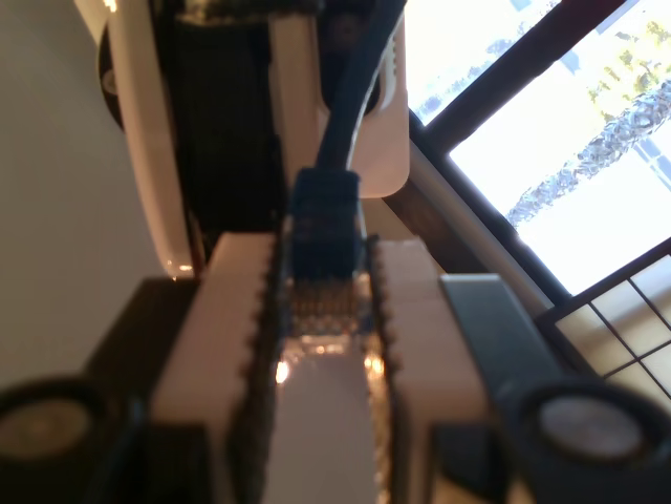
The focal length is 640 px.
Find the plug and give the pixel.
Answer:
(323, 226)

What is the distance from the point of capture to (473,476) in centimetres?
6.9

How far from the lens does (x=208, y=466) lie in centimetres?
7.1

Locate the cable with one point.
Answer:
[351,95]
